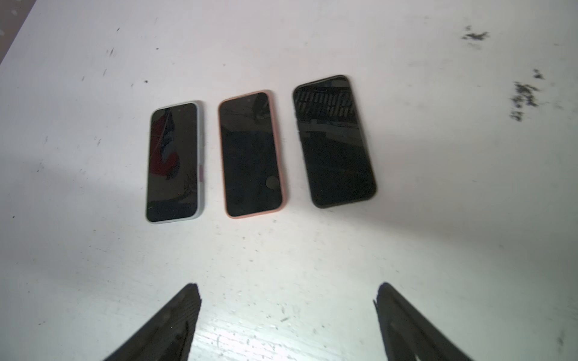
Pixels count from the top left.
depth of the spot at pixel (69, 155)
Close to 30.3 cm.
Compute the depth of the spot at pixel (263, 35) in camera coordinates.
Estimated at 30.3 cm.
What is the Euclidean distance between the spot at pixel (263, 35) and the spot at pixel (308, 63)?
Roughly 8.7 cm in a straight line.
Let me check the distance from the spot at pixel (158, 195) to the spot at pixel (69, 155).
Just about 17.3 cm.
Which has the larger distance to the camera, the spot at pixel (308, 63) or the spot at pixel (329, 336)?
The spot at pixel (308, 63), it's more distant.
